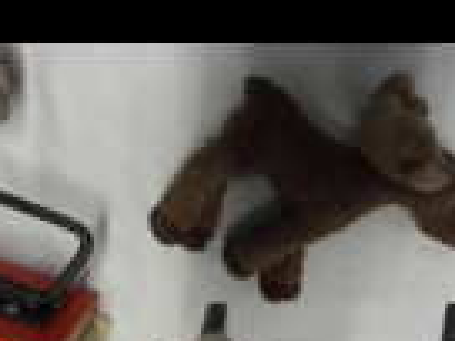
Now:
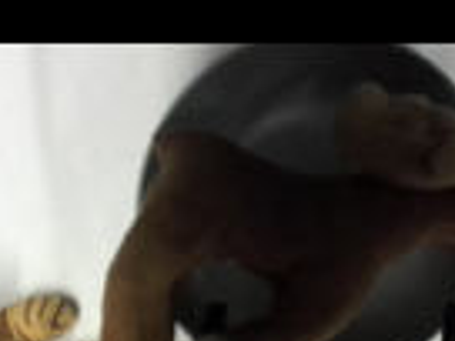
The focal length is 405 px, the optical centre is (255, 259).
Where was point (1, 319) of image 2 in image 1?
out of view
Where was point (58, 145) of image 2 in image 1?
out of view
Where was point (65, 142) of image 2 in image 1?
out of view
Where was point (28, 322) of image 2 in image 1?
out of view
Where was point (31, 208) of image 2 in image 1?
out of view
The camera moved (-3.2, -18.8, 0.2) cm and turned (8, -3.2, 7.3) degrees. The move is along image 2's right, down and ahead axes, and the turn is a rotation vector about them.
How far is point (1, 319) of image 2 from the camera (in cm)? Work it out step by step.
Same point in image 1: out of view, so can't triangulate
Estimated depth ≈ 25.2 cm
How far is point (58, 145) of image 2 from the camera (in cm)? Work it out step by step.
Same point in image 1: out of view, so can't triangulate
Estimated depth ≈ 24.6 cm
